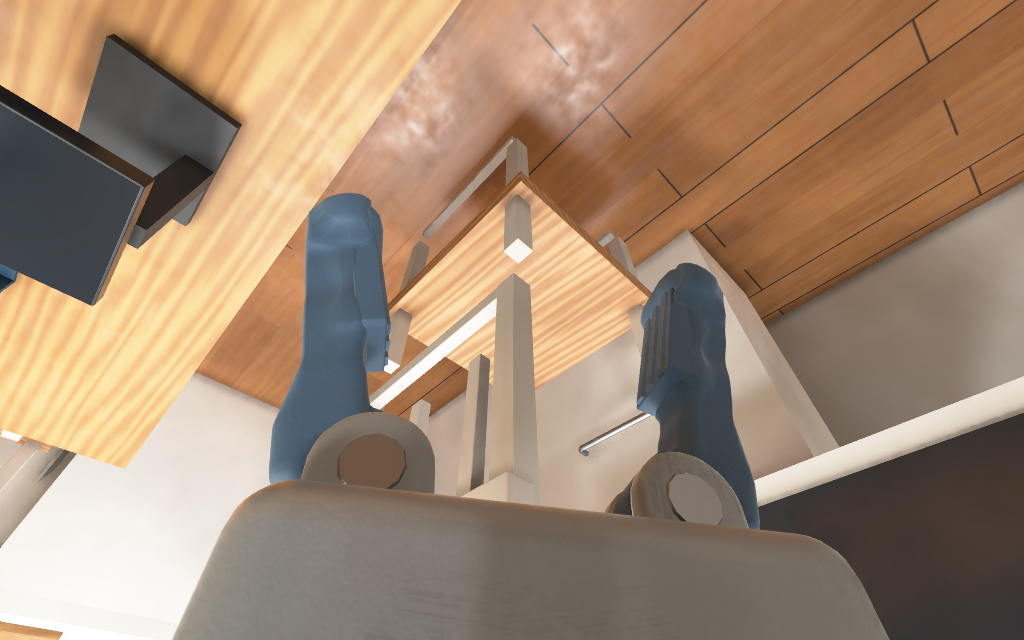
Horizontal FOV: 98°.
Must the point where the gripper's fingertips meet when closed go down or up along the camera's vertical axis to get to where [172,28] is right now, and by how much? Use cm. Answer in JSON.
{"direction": "up", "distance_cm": 25.9}

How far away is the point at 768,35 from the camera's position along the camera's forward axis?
1095mm

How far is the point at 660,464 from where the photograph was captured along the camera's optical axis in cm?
7.5

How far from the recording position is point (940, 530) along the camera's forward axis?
0.472m

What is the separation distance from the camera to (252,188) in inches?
20.92

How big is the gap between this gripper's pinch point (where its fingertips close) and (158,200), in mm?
475

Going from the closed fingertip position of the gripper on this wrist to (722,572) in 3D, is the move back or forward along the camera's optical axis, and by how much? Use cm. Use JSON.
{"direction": "back", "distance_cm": 7.3}

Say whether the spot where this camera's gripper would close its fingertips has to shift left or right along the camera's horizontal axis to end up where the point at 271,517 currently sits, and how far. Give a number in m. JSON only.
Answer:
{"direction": "left", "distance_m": 0.026}

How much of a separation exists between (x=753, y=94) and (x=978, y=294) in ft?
2.843

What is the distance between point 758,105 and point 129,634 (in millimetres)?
2380

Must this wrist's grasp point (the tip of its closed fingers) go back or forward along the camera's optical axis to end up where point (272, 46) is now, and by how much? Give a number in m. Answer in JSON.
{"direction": "forward", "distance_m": 0.312}

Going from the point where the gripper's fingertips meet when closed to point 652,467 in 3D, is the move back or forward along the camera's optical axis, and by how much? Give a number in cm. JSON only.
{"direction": "back", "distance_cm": 4.8}

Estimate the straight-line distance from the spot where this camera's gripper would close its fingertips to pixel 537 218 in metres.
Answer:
0.764

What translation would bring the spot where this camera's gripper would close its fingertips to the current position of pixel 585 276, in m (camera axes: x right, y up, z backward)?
(0.153, 0.077, -0.833)

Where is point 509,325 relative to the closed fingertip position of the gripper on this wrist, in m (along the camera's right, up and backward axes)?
(-0.006, -0.022, -0.437)

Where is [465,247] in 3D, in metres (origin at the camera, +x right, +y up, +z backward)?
(-0.094, 0.146, -0.908)

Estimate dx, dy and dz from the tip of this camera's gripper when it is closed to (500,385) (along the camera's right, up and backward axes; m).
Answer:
(-0.016, -0.088, -0.378)

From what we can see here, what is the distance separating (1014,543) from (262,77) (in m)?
0.861

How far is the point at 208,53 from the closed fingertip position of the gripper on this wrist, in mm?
498

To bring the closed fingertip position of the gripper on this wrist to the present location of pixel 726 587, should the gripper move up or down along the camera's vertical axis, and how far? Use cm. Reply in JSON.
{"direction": "down", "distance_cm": 4.4}
